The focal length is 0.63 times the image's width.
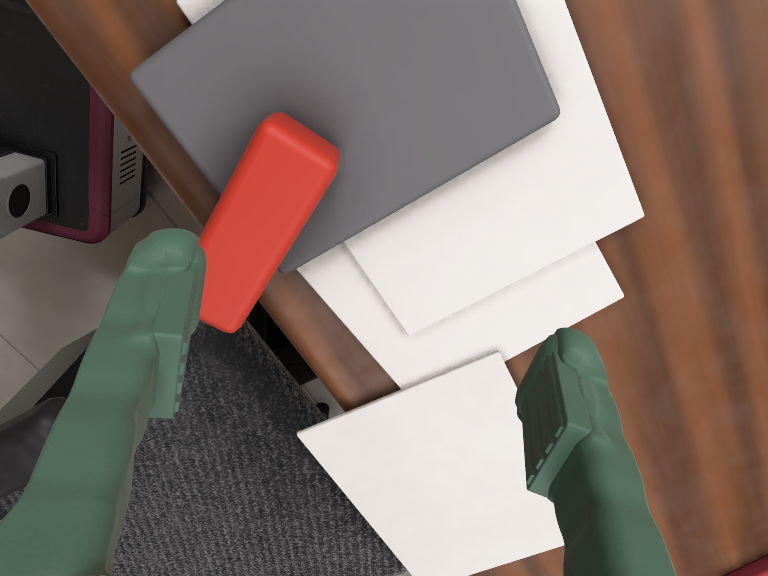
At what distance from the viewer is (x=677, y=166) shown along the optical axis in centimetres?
35.2

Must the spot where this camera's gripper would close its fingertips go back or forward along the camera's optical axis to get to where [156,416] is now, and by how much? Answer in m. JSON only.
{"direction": "back", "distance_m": 0.035}

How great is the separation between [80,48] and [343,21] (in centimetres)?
17.2

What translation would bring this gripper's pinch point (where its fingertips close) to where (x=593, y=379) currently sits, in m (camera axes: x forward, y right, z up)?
(-0.012, 0.055, -0.012)

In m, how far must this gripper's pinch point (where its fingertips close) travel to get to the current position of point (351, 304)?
0.261

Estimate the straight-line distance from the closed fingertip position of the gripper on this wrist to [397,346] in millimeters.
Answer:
282

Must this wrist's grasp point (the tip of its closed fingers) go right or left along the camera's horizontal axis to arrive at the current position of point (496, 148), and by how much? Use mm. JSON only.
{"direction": "right", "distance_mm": 76}

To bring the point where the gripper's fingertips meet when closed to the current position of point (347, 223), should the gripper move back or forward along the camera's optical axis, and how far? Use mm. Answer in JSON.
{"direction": "forward", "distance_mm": 204}

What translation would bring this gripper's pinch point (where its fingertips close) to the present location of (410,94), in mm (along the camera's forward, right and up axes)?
(166, 19, 129)

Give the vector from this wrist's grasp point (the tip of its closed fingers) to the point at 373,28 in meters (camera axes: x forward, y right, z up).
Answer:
(0.149, -0.003, 0.161)

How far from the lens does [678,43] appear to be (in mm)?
315

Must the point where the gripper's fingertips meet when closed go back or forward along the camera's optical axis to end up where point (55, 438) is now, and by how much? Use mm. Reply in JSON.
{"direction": "back", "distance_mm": 68}

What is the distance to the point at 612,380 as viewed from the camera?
0.441m

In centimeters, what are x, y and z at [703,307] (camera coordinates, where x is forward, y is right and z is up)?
(40.7, 26.4, -1.6)

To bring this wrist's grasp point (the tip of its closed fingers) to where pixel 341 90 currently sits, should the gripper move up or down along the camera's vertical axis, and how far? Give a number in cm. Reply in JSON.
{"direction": "up", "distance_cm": 13.1}

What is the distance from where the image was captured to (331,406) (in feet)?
4.649

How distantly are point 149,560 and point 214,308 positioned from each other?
29.18 inches

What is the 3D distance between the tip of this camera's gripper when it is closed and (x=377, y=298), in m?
0.257

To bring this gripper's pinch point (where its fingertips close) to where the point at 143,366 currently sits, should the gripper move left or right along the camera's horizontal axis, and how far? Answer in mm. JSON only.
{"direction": "left", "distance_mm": 39}
